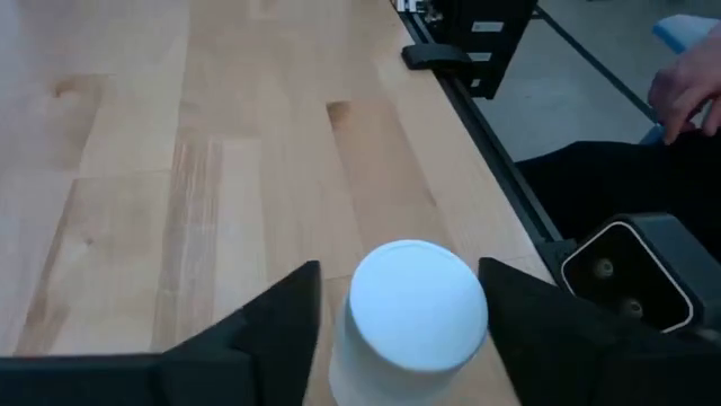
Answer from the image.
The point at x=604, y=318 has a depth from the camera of 3 in.
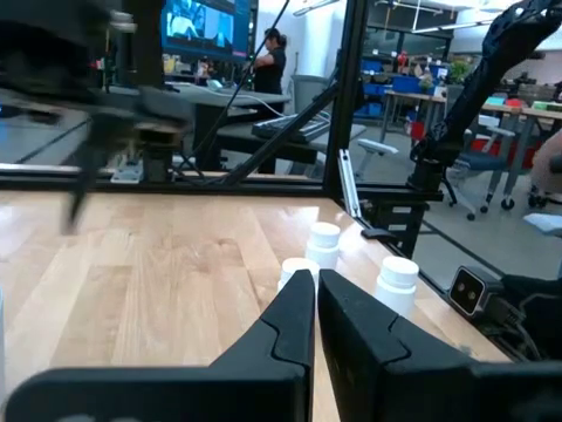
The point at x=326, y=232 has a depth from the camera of 17 in.
